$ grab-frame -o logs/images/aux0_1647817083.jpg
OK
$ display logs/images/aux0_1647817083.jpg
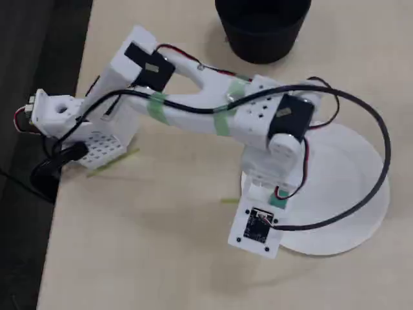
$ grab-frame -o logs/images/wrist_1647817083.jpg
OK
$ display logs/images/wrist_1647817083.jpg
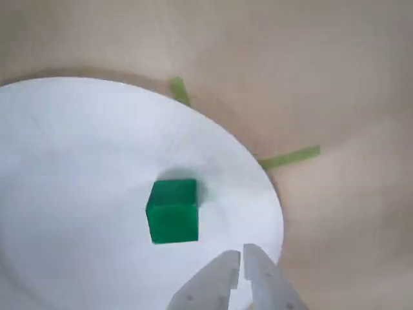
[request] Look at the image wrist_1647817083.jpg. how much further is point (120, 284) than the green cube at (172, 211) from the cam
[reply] Depth difference is 0.045 metres.
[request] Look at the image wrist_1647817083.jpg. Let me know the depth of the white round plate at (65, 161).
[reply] Looks like 0.095 metres.
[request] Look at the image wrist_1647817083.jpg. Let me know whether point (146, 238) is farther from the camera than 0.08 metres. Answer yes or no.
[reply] Yes
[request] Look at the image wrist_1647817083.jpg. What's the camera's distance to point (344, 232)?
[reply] 0.130 metres, roughly.
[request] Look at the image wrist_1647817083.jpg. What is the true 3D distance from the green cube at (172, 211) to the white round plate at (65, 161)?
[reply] Estimated: 0.051 metres.
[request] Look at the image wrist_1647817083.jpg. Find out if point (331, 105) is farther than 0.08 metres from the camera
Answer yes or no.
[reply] Yes
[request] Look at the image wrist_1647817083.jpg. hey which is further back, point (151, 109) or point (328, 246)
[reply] Point (328, 246) lies farther out.
